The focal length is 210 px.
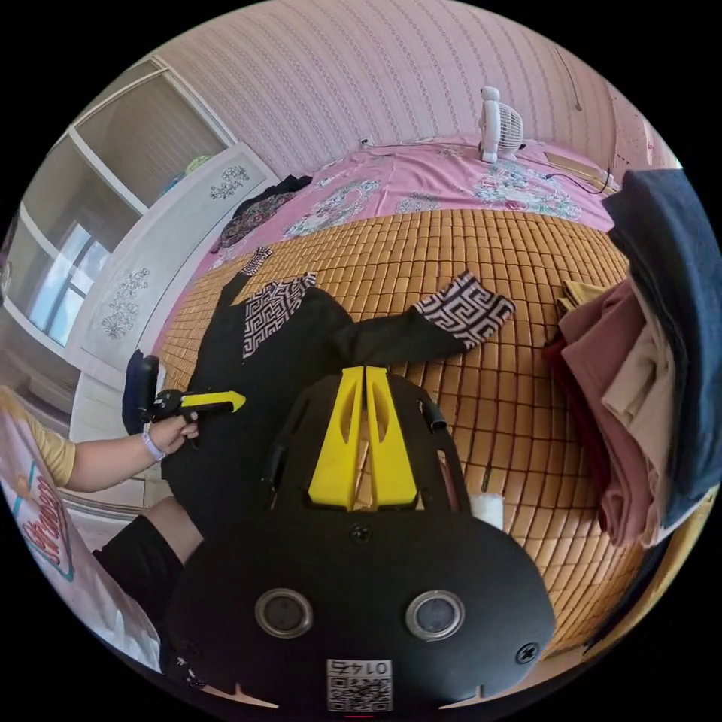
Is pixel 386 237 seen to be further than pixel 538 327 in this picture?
Yes

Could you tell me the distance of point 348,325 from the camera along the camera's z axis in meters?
0.329

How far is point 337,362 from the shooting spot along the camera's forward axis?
12.23 inches

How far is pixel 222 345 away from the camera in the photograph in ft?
1.523

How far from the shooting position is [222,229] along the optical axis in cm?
105.7

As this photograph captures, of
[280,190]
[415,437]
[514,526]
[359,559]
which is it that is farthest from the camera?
[280,190]

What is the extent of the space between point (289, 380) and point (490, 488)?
12.80 inches

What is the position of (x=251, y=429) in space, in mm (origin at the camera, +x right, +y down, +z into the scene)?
(-194, 102, 330)

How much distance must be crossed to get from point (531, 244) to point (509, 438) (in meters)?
0.355

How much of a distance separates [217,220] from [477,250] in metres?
1.584

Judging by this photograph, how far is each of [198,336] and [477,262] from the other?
2.665ft

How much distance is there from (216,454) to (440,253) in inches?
22.68

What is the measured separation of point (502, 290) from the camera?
27.2 cm

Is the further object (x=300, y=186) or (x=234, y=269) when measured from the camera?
(x=300, y=186)

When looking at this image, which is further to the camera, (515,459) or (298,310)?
(298,310)

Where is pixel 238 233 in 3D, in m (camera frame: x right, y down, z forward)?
(-0.661, -0.724, 0.873)

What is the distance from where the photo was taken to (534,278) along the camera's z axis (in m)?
0.257

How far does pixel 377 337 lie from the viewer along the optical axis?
29.6 centimetres

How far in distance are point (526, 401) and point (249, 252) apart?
970 mm

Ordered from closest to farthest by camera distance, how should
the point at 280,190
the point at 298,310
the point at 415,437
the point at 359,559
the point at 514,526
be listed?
1. the point at 359,559
2. the point at 415,437
3. the point at 514,526
4. the point at 298,310
5. the point at 280,190

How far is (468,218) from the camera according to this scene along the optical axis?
35.7cm

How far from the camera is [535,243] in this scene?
277mm

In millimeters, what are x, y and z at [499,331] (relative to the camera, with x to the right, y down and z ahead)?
(189, -53, 254)
